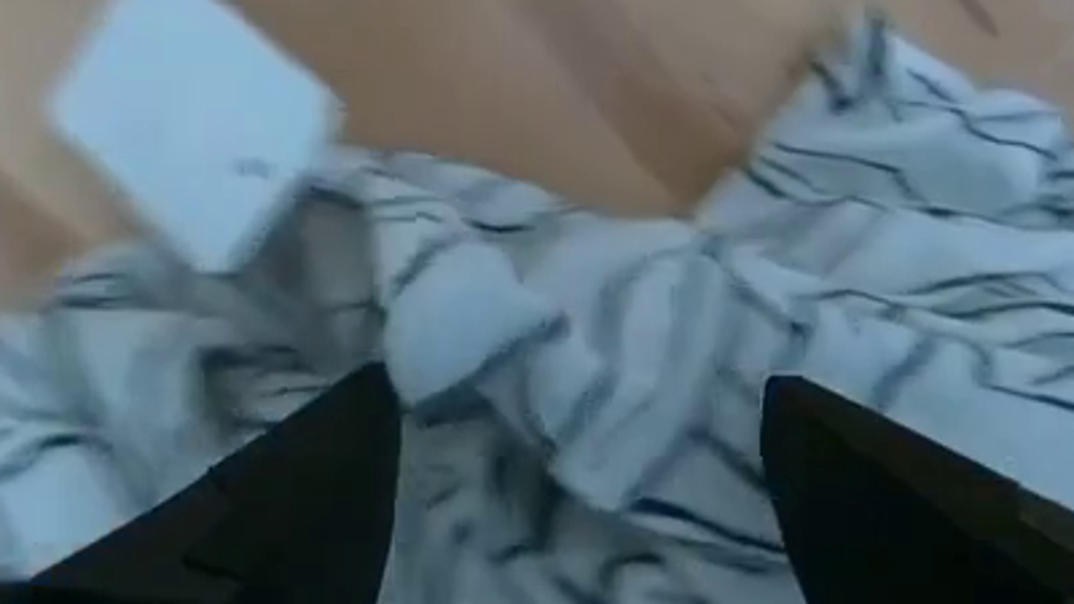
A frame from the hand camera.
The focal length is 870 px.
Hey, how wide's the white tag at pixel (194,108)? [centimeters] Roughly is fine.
Just about 3 cm.
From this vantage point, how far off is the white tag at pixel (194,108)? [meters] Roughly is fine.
Looks like 0.14 m.
